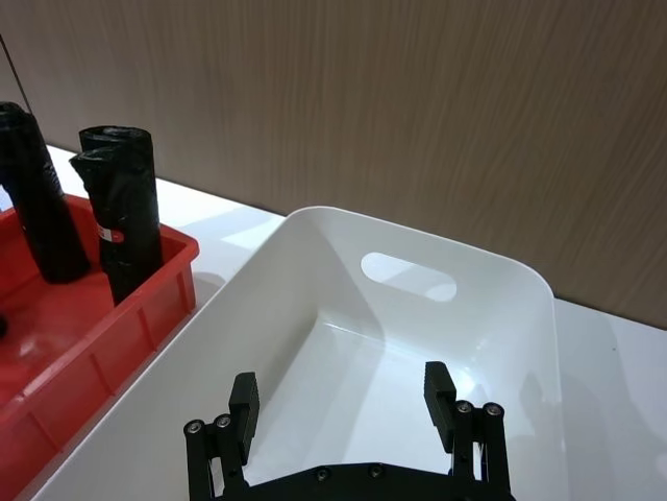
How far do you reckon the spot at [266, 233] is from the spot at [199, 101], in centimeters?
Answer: 16.8 centimeters
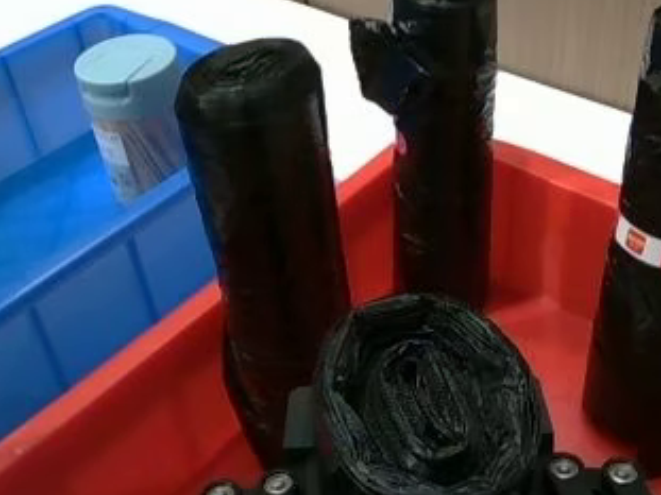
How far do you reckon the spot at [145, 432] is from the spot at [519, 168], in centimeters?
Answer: 17.6 centimeters
